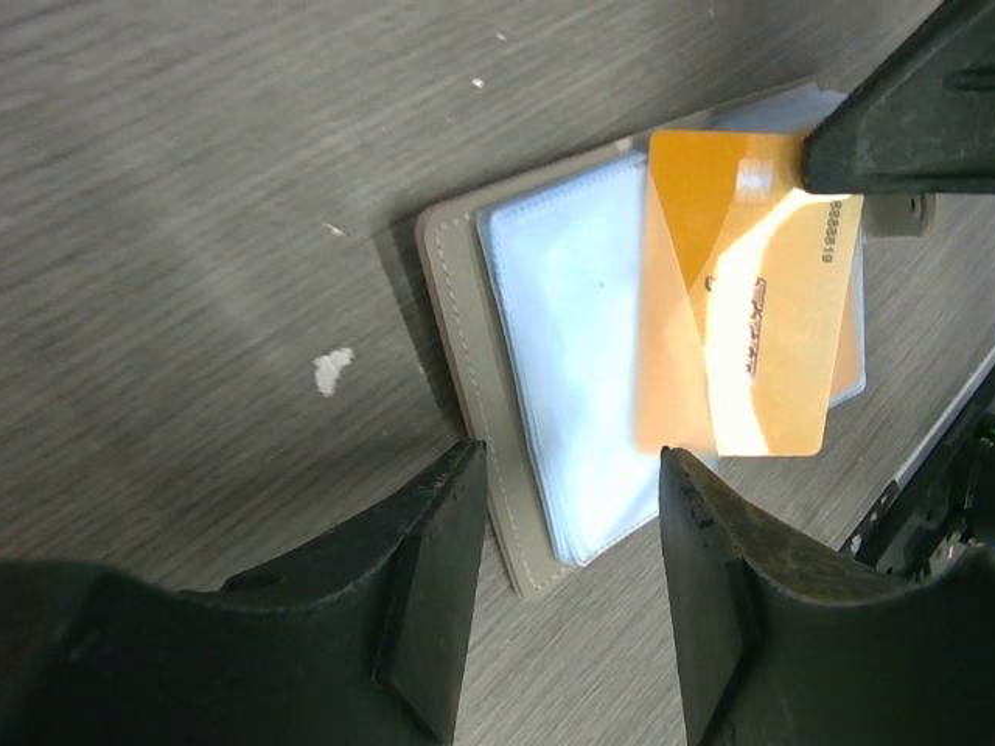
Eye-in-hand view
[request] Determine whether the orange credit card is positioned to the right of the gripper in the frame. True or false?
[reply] True.
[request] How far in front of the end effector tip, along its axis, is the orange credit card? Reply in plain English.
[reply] About 41 millimetres.
